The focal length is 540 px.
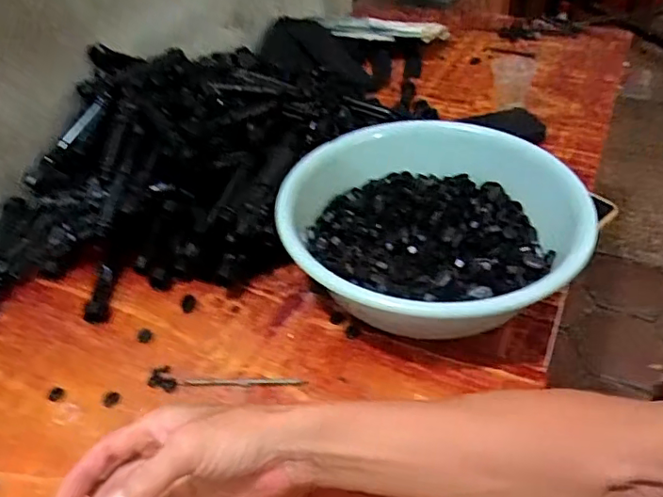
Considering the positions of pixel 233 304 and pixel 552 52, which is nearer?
pixel 233 304

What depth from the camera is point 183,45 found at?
81.1 centimetres

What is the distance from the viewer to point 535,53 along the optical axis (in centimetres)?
97.3

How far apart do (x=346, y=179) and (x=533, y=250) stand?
225 millimetres

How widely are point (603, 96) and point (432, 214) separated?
43.8 centimetres

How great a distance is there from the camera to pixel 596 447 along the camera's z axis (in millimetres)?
356

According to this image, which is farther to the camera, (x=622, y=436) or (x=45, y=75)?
(x=45, y=75)

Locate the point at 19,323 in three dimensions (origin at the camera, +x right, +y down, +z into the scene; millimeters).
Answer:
(-324, 78, 567)

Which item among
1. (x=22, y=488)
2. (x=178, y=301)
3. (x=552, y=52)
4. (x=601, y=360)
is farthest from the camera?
(x=601, y=360)

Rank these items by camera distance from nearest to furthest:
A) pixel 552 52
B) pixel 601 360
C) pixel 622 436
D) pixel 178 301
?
pixel 622 436 → pixel 178 301 → pixel 552 52 → pixel 601 360

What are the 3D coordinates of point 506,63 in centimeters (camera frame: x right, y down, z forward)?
(25.3, -26.8, 77.7)

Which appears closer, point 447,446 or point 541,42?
point 447,446

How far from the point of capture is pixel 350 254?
1.776 ft

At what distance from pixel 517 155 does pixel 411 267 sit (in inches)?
6.92

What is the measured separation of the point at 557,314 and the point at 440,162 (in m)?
0.22

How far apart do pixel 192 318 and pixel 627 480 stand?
15.87 inches

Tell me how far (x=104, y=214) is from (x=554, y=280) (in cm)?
45.5

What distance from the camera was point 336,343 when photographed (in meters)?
0.53

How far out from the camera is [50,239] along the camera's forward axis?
1.970 ft

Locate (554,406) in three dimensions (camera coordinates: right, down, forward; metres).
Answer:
(0.158, 0.112, 0.379)

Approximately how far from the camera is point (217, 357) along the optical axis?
1.709 feet

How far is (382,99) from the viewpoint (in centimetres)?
88.8

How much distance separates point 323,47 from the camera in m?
0.92
